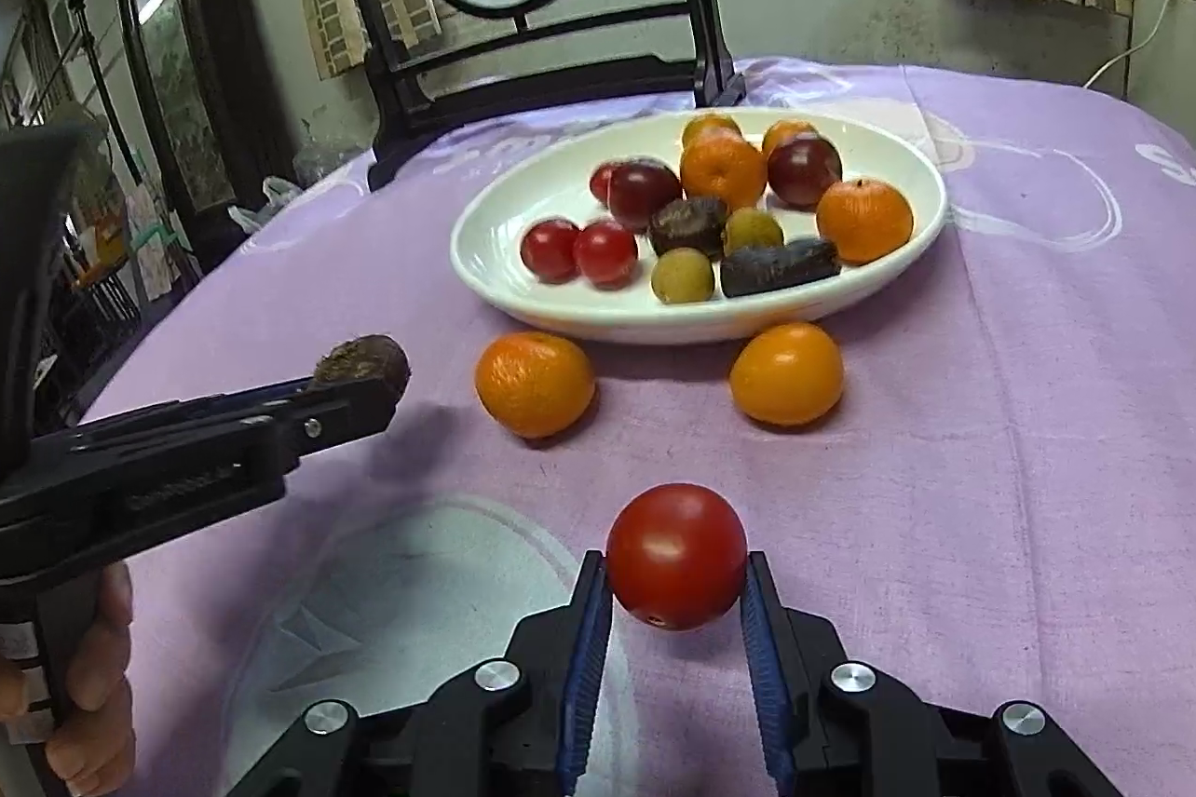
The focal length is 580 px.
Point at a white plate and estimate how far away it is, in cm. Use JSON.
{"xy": [546, 186], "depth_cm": 33.9}
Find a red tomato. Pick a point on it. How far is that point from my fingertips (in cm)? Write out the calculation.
Where the fingertips would meet: pixel (680, 582), depth ≈ 12.9 cm
Red tomato: pixel (675, 547), depth ≈ 10.7 cm
Ahead = object depth - fingertip depth = 10.7 - 12.9 = -2.2 cm
Right of the fingertips ≈ -0.1 cm
Down from the fingertips ≈ -1.3 cm
Total distance = sqrt(ahead^2 + right^2 + down^2) = sqrt((-2.2)^2 + (-0.1)^2 + (-1.3)^2) = 2.6 cm
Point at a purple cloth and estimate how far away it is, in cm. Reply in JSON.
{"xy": [1110, 480], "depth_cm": 15.4}
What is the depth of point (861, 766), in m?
0.06
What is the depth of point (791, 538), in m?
0.17
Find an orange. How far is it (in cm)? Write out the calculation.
Position in the image: (536, 384)
Edges: (503, 425), (564, 339)
Apparent size = sqrt((564 - 503)^2 + (425 - 339)^2) = 105 px
Actual size ≈ 3.8 cm
Distance = focal length * actual size / apparent size = 580 * 3.8 / 105 = 21.0 cm
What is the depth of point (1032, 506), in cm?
15.6
